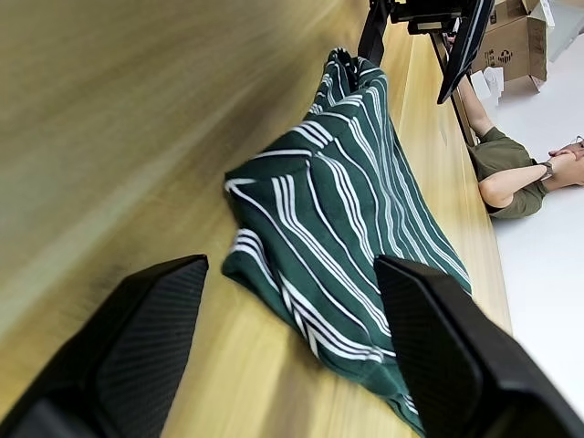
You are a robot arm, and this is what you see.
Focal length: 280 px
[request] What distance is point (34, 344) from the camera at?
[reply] 6.2 cm
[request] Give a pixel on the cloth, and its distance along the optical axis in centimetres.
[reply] (338, 220), 15.2 cm
